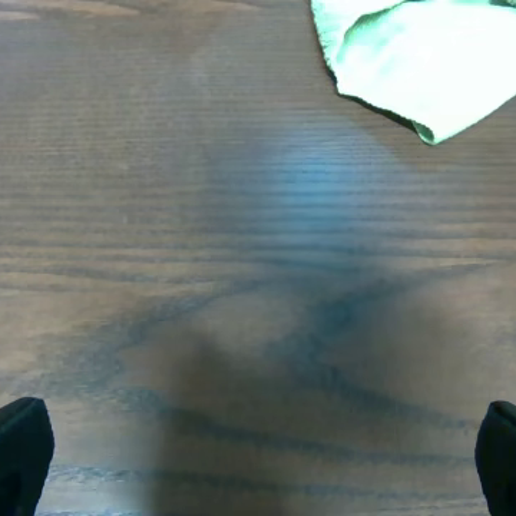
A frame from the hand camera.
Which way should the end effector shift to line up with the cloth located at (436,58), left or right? right
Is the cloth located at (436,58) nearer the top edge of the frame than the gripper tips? yes
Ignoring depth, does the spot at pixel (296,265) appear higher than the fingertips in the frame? yes
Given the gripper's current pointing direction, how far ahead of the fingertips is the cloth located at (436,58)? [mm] 220
